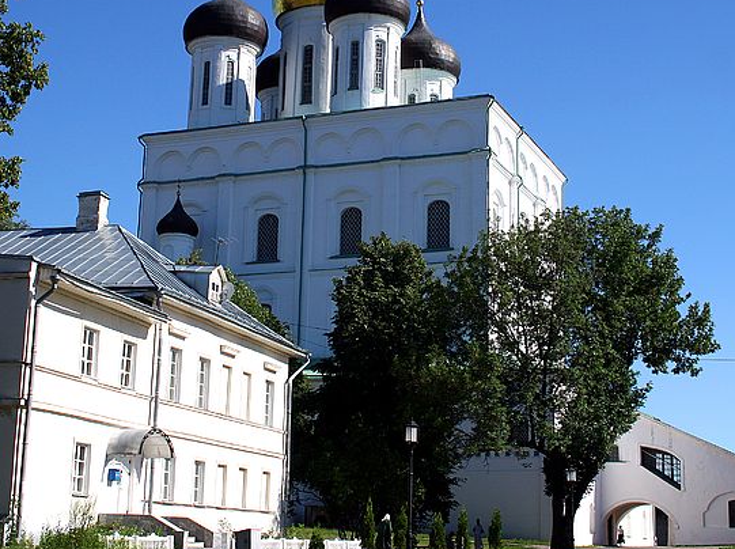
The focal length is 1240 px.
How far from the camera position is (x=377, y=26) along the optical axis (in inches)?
2415

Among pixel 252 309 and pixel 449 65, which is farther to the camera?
pixel 449 65

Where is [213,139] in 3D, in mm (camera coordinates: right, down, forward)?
(-7824, -6896, 63220)

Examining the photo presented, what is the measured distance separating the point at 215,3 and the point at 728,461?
34961 mm

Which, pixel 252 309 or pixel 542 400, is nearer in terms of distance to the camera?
pixel 542 400

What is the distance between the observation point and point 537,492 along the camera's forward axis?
5173 centimetres

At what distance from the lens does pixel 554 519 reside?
37.4 metres

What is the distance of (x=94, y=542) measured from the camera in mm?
22818

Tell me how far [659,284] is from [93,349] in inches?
750

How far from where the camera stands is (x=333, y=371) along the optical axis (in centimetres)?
4208

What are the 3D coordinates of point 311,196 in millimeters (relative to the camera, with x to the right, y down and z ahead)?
(-2686, -3774, 59848)

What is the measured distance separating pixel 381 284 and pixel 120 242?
12.3m

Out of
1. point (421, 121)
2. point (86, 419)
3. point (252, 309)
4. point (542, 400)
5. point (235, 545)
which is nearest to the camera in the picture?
point (235, 545)

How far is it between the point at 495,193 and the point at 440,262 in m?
5.36

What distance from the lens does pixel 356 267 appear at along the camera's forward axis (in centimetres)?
4376

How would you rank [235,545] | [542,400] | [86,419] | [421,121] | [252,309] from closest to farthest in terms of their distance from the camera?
[235,545] → [86,419] → [542,400] → [252,309] → [421,121]

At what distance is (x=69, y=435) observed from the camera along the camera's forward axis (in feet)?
84.8

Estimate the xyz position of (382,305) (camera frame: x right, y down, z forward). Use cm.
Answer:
(51, 103, 4187)

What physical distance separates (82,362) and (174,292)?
430 cm

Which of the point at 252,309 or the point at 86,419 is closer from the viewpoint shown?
the point at 86,419

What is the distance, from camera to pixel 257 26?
6565 centimetres

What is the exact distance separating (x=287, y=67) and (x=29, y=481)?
4418 cm

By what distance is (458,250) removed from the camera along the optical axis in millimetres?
55450
